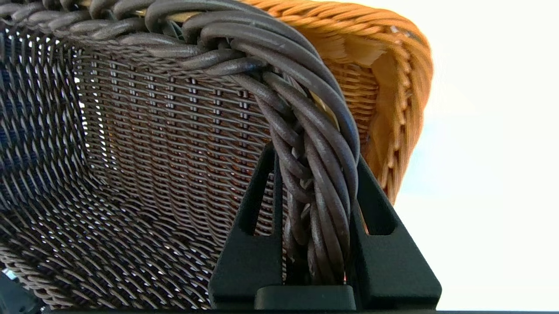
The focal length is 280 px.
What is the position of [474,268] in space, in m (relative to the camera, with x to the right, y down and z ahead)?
(0.207, 0.117, 0.297)

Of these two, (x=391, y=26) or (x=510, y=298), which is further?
(x=510, y=298)

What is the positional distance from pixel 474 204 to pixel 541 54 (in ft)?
0.454

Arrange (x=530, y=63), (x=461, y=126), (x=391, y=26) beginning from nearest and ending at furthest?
(x=391, y=26), (x=530, y=63), (x=461, y=126)

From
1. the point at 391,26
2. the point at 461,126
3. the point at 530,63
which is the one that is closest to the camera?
the point at 391,26

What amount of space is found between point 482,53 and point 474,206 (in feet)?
0.472

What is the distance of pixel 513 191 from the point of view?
0.835 ft

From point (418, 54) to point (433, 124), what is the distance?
0.492ft

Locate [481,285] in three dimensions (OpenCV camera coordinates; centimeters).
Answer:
(21.6, 13.6, 30.1)

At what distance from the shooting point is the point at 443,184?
0.281 meters

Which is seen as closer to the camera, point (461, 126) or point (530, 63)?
point (530, 63)

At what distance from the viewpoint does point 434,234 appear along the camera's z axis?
0.999 feet

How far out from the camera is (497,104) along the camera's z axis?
23.7 cm

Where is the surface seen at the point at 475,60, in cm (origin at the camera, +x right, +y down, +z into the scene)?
(16.3, -8.2, 23.3)

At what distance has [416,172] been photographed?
290 mm

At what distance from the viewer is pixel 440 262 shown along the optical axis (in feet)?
1.028

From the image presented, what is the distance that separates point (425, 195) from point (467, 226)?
2.00 inches

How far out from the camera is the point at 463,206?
28.0cm

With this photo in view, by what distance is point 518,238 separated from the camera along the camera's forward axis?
26.7 cm

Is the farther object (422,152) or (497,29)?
(422,152)

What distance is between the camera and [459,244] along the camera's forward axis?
29.6cm

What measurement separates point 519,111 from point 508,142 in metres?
0.027

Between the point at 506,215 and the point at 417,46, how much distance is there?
0.222 meters
